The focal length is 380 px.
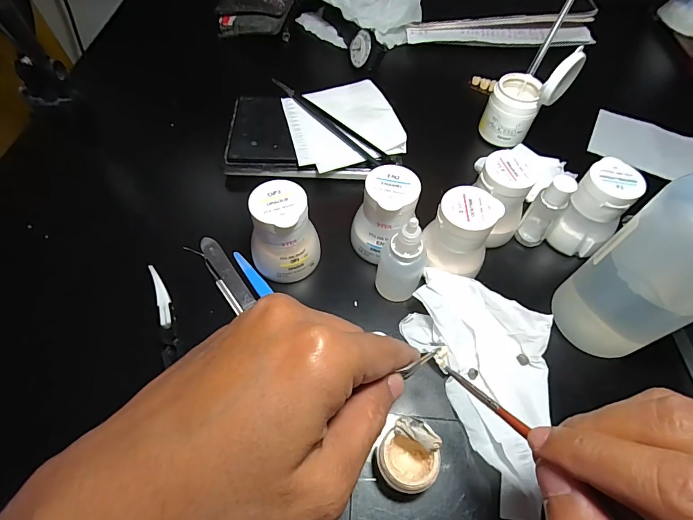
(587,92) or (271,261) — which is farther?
(587,92)

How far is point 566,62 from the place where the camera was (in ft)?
0.970

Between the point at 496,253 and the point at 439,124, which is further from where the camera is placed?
the point at 439,124

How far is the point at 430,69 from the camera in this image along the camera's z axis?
1.564ft

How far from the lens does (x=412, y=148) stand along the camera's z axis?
53.8cm

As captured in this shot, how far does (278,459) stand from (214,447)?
0.020 meters

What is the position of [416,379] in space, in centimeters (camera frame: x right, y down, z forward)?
(4.6, 7.8, 25.0)

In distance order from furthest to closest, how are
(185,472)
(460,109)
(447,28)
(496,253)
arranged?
(460,109), (447,28), (496,253), (185,472)

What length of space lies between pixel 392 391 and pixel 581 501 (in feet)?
0.255

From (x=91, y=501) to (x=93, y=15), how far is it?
0.700m

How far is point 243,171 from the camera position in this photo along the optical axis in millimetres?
325

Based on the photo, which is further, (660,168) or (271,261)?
(660,168)

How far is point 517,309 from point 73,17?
2.244 ft

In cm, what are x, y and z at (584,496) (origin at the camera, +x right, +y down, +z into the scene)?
(8.0, 7.9, 12.8)

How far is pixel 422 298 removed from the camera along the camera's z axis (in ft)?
0.827

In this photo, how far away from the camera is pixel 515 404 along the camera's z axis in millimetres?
228

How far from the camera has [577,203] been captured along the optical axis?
279mm

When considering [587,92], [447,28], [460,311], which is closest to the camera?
[460,311]

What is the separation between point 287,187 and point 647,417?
0.209 m

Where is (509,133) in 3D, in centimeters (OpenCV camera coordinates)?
(14.9, -11.6, 35.0)

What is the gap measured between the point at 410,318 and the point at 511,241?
0.115 m

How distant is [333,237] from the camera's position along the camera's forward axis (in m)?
0.344

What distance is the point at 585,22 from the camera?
437mm
